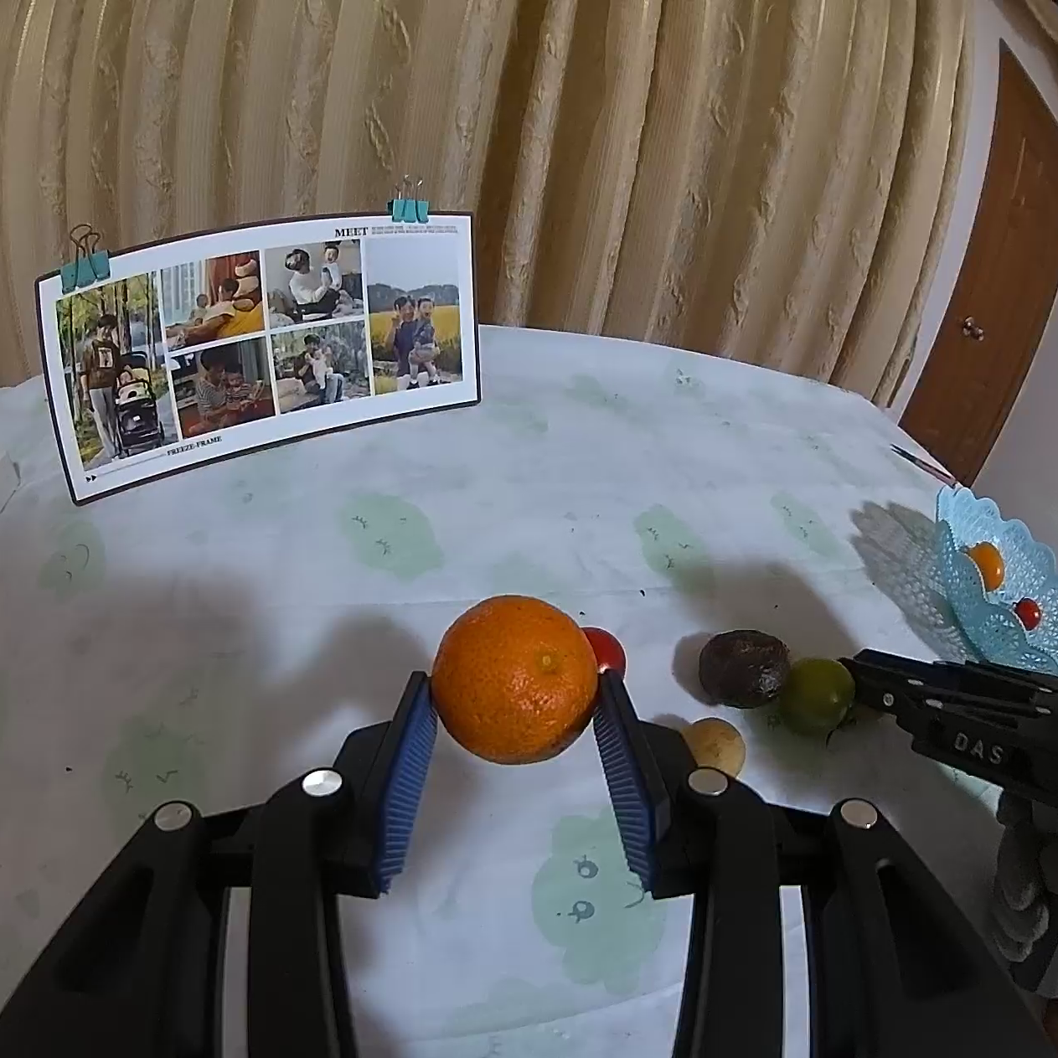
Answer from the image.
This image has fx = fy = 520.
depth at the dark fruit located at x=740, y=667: 19 centimeters.
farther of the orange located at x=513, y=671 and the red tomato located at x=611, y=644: The red tomato.
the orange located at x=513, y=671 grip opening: 4 centimeters.
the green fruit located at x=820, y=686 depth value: 18 centimeters.
